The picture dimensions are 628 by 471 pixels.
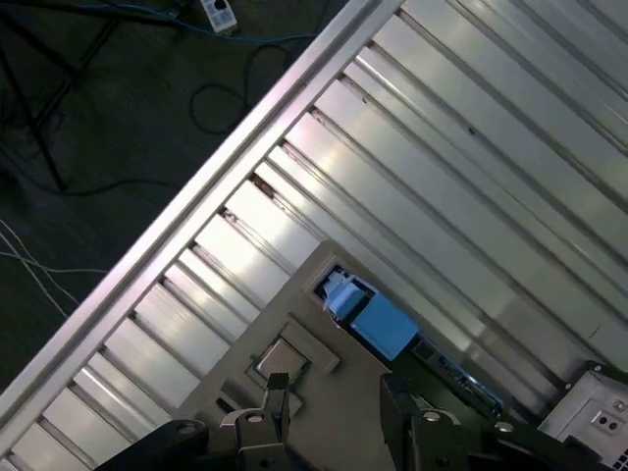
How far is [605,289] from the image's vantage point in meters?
0.34

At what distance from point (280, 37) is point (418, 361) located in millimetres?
1232

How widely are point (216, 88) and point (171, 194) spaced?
1.156ft

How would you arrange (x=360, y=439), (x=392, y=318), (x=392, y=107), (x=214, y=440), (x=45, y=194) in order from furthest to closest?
(x=45, y=194)
(x=392, y=107)
(x=360, y=439)
(x=392, y=318)
(x=214, y=440)

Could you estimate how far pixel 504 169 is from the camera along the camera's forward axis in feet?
1.15

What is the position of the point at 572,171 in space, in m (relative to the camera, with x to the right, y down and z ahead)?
(0.236, -0.062, 0.349)

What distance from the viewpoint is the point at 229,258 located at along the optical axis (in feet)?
1.12

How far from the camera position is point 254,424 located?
4.26 inches

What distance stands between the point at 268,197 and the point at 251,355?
0.448 ft

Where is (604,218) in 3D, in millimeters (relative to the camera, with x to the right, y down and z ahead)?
(265, -20, 348)

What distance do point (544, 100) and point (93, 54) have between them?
1.25 metres

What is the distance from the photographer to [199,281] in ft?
1.12

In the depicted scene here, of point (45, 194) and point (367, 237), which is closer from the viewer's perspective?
point (367, 237)

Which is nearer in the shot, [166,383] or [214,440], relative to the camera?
[214,440]

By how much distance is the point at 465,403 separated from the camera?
185 millimetres

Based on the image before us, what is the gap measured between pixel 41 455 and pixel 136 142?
1.02 metres

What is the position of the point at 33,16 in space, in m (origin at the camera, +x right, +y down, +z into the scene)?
(-0.827, -0.667, 1.149)

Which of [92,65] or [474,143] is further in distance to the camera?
[92,65]

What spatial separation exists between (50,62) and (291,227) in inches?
48.27

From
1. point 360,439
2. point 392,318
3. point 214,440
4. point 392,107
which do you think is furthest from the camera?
point 392,107

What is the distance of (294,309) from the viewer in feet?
1.08

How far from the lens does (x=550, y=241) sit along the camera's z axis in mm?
347

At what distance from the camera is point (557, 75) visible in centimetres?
35.2
